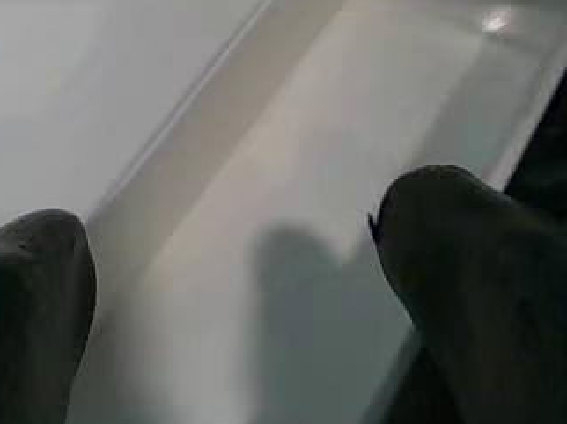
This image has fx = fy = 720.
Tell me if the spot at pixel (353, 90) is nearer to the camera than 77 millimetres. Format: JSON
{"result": false}
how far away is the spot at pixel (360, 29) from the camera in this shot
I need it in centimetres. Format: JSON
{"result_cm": 17.6}
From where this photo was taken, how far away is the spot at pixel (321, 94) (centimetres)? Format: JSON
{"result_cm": 16.3}
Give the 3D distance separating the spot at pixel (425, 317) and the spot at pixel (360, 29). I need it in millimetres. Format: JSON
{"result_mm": 100}
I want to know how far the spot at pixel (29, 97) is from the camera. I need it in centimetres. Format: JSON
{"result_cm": 16.2}
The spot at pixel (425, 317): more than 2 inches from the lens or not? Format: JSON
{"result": true}
